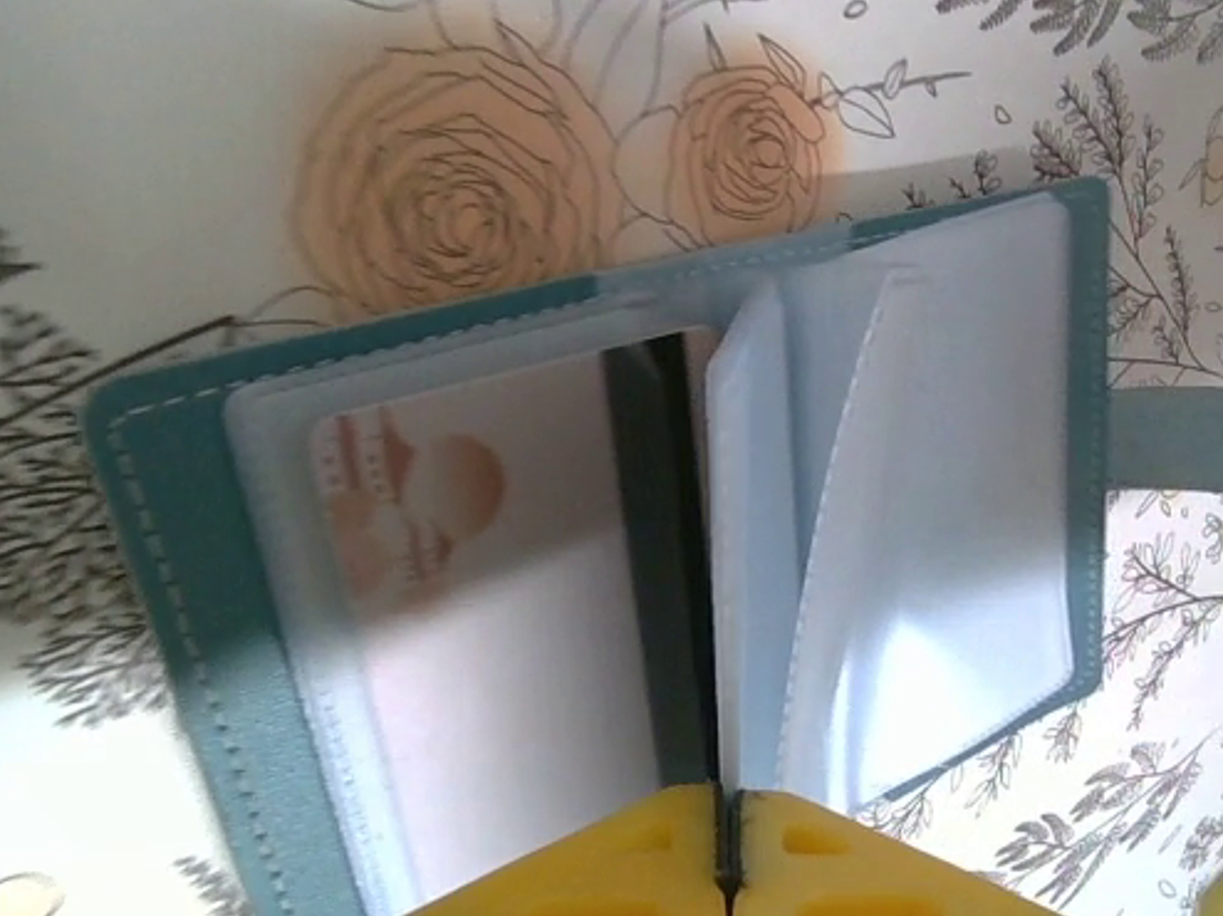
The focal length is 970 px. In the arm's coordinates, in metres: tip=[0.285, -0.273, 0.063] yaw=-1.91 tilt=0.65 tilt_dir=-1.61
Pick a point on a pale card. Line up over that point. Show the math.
Pale card: at (491, 635)
Going straight down, the gripper lands at: (550, 692)
Error right in the picture ≈ -0.008 m
Error up in the picture ≈ 0.010 m
Picture right, in the arm's axes = (cos(yaw), sin(yaw)) = (cos(-1.91), sin(-1.91)) = (-0.333, -0.943)
Picture up, in the arm's axes = (-sin(yaw), cos(yaw)) = (0.943, -0.333)
Move = error right · picture right + error up · picture up = -0.008 · (-0.333, -0.943) + 0.010 · (0.943, -0.333) = (0.012, 0.004) m
Target = tip + move = (0.285, -0.273) + (0.012, 0.004) = (0.297, -0.269) m
Length of the move = √(0.012² + 0.004²) = 0.013 m
Lined up already (within 0.02 m)? 0.013 < 0.02, so yes
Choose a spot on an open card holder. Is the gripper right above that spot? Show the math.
Open card holder: at (157, 610)
Going straight down, the gripper lands at: (550, 692)
Error right in the picture ≈ -0.042 m
Error up in the picture ≈ 0.019 m
Picture right, in the arm's axes = (cos(yaw), sin(yaw)) = (cos(-1.91), sin(-1.91)) = (-0.333, -0.943)
Picture up, in the arm's axes = (-sin(yaw), cos(yaw)) = (0.943, -0.333)
Move = error right · picture right + error up · picture up = -0.042 · (-0.333, -0.943) + 0.019 · (0.943, -0.333) = (0.032, 0.033) m
Target = tip + move = (0.285, -0.273) + (0.032, 0.033) = (0.317, -0.240) m
Length of the move = √(0.032² + 0.033²) = 0.046 m
Lined up (within 0.02 m)? 0.046 ≥ 0.02, so no
